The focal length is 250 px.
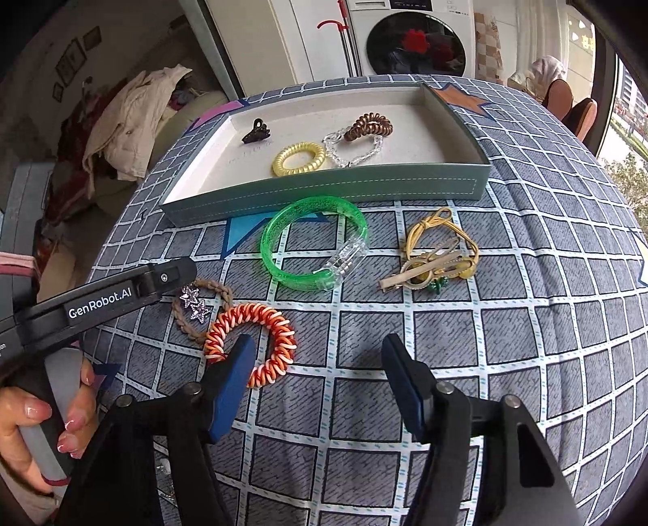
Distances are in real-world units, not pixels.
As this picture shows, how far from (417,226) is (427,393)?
0.113 metres

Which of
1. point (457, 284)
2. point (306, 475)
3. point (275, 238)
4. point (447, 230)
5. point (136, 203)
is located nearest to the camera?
point (306, 475)

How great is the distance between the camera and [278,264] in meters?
0.176

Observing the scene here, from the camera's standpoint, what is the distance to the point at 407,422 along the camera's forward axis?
7.4 cm

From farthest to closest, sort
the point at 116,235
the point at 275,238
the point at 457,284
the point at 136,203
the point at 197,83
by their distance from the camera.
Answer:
1. the point at 197,83
2. the point at 136,203
3. the point at 116,235
4. the point at 275,238
5. the point at 457,284

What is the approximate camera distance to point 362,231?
15.4cm

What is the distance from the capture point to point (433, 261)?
132 mm

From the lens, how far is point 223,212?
20.6cm

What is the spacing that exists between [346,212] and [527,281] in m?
0.140

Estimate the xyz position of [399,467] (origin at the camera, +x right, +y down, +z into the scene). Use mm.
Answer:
(41, 96, 93)

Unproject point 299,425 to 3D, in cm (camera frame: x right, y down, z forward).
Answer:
(-0.9, 8.0, 11.7)

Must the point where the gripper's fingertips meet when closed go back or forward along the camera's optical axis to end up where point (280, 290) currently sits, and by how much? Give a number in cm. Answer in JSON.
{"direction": "forward", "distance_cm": 3.4}

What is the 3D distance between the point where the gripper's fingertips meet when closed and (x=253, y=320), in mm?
45

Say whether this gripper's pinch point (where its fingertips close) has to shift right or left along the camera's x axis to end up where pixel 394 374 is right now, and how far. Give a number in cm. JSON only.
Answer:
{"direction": "right", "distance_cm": 3.1}

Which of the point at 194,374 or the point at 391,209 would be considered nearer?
the point at 194,374

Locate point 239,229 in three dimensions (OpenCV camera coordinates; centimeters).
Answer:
(-6.6, -4.0, 20.4)

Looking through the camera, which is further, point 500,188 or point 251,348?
point 500,188

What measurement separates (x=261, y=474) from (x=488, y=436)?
11.6cm

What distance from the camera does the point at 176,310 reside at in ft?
0.553

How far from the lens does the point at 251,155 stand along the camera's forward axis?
26.3cm

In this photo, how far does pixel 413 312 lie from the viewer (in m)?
0.136

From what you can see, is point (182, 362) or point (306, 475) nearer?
point (306, 475)

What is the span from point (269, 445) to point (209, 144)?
330mm

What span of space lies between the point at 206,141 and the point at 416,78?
395 millimetres

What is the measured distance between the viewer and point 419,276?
0.456ft

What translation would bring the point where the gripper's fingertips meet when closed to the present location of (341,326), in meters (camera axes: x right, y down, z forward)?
(0.013, -0.008, 0.012)

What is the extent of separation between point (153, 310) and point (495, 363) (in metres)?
0.254
